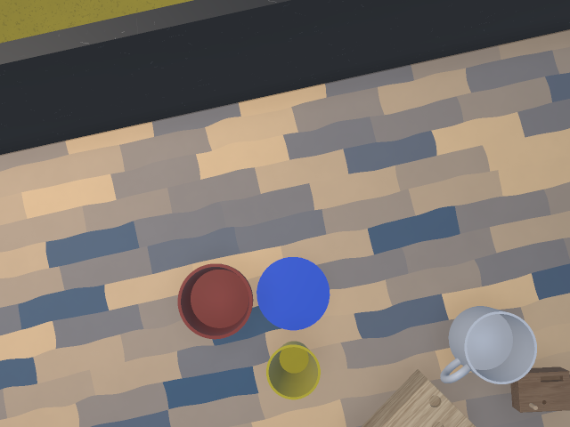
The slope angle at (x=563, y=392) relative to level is 0°.
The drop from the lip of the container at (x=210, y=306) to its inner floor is 0.048 m.
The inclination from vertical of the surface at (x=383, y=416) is 0°.
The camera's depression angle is 86°.
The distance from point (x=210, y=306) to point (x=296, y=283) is 0.123 m.
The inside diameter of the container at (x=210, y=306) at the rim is 0.090 m.
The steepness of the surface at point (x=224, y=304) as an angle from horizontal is 0°.
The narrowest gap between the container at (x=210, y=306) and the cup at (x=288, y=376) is 0.054 m.
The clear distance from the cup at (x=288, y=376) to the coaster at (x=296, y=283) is 0.015 m.
